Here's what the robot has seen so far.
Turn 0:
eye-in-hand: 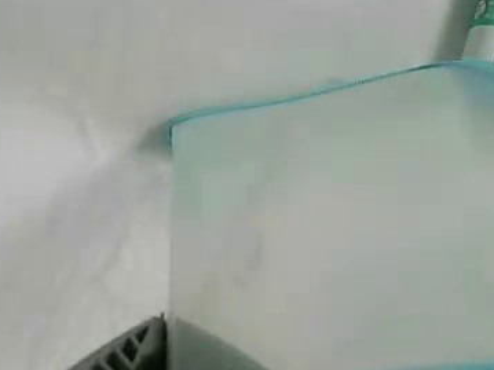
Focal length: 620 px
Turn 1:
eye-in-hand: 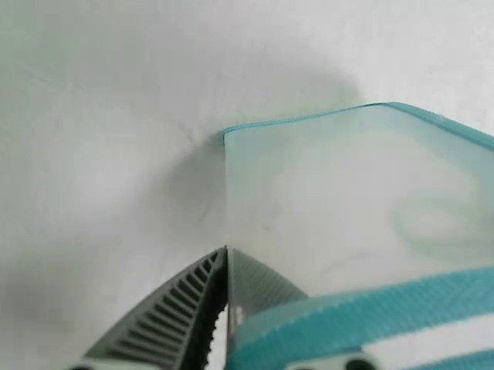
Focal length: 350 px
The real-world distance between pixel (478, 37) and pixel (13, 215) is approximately 15.6 in.
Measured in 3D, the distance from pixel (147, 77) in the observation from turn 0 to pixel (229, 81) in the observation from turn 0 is 1.4 in.
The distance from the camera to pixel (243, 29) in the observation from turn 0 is 10.9 in.
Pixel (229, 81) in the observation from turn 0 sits 10.8 in from the camera.
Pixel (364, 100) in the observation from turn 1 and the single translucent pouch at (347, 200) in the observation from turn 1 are 4.4 in apart.
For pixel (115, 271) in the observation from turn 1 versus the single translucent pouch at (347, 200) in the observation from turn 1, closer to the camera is the single translucent pouch at (347, 200) in the observation from turn 1.
